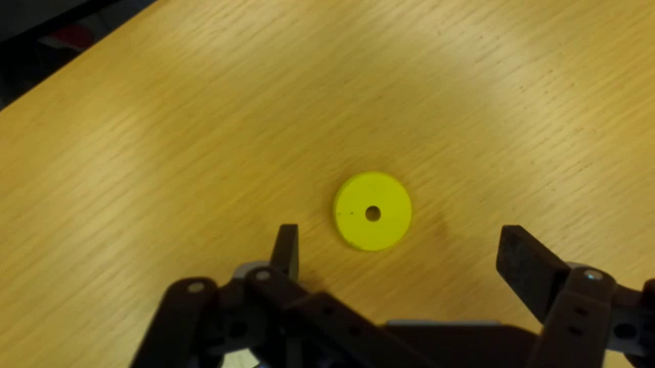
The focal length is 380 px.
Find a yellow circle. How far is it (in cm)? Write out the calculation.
Pixel: (372, 231)
Endpoints: (333, 217), (412, 204)
Size in the image = sqrt((412 - 333)**2 + (217 - 204)**2) = 80 px
True size ~ 3.7 cm
Distance = focal length * true size / size in the image = 380 * 3.7 / 80 = 17.6 cm
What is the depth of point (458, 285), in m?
0.19
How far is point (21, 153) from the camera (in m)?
0.17
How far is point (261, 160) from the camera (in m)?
0.18
